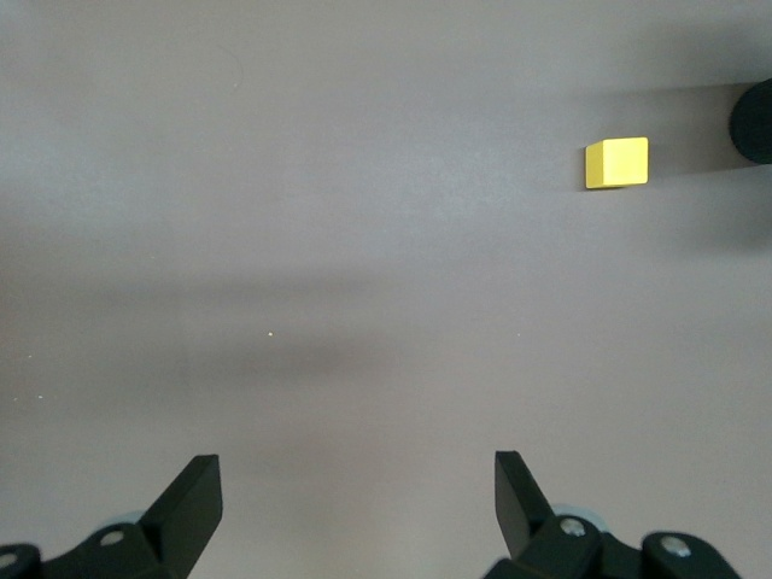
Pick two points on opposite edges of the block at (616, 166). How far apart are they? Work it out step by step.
Actual size ≈ 5.1 cm
Edges: (615, 139), (618, 186)
Size in pixels = √((618 - 615)² + (186 - 139)²) = 47 px
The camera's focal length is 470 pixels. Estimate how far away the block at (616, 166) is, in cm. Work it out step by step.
Distance = focal length · actual size / size in pixels = 470 · 5.1 / 47 = 51.0 cm
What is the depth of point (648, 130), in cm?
55.1
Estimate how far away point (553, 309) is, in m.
0.581
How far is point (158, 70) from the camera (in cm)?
54.2
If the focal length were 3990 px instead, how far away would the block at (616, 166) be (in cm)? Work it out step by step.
Distance = focal length · actual size / size in pixels = 3990 · 5.1 / 47 = 433.0 cm
